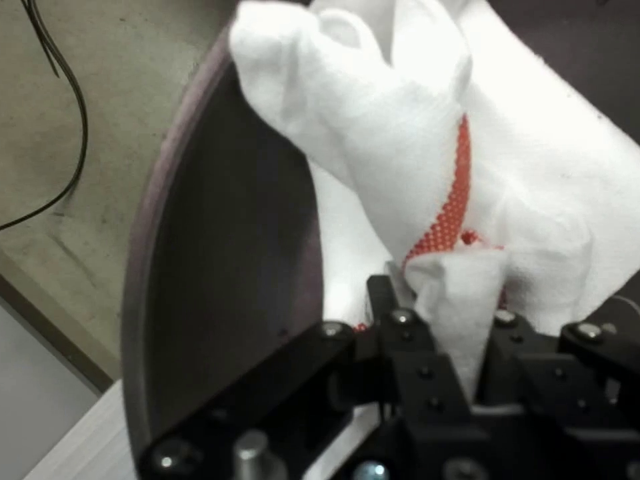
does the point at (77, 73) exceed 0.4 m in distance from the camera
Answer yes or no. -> Yes.
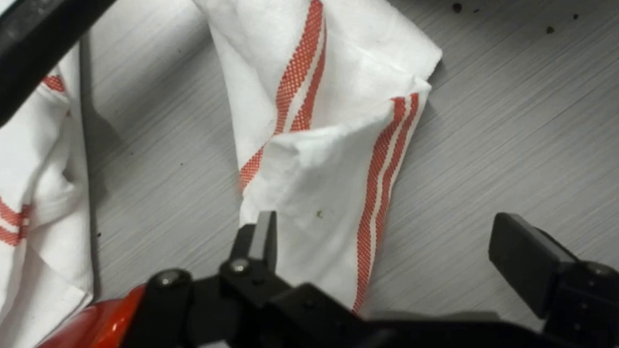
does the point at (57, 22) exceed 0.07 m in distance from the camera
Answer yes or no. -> Yes.
